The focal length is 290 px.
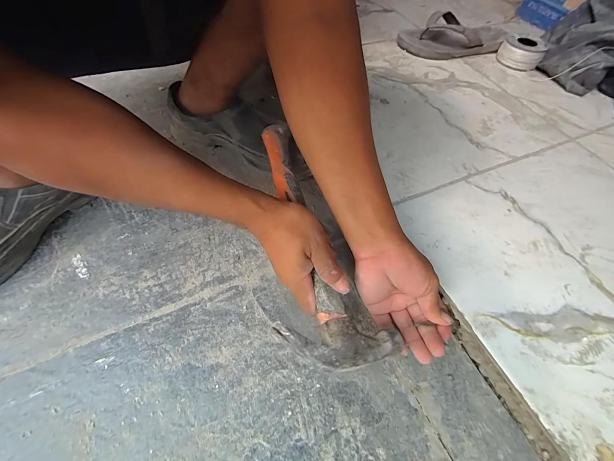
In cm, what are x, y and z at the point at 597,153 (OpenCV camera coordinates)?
(49.0, -13.0, 49.0)

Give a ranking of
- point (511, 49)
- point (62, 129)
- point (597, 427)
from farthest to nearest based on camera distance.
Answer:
1. point (511, 49)
2. point (597, 427)
3. point (62, 129)

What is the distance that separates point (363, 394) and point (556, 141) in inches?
20.71

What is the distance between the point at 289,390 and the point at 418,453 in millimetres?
139

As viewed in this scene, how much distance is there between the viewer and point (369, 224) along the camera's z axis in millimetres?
297

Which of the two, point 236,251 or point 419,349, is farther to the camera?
point 236,251

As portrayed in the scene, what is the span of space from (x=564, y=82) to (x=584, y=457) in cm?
66.7

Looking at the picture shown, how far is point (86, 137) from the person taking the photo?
8.92 inches

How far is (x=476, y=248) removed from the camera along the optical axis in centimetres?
36.1

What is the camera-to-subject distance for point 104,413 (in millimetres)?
288

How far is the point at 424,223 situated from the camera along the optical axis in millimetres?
375

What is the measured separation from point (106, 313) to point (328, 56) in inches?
14.47

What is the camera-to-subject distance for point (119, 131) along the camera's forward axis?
24.2cm

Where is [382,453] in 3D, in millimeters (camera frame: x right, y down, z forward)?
(73, 217, 282)

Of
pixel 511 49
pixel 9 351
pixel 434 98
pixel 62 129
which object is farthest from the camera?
pixel 511 49

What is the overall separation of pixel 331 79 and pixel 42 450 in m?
0.435

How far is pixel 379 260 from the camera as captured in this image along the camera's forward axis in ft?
0.994

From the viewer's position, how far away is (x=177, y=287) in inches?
14.28

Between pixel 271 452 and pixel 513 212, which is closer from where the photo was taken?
pixel 271 452

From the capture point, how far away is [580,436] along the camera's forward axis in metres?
0.259

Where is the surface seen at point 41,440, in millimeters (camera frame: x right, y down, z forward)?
(-251, 198, 273)

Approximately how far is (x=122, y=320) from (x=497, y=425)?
42.6 cm

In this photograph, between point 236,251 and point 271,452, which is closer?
point 271,452
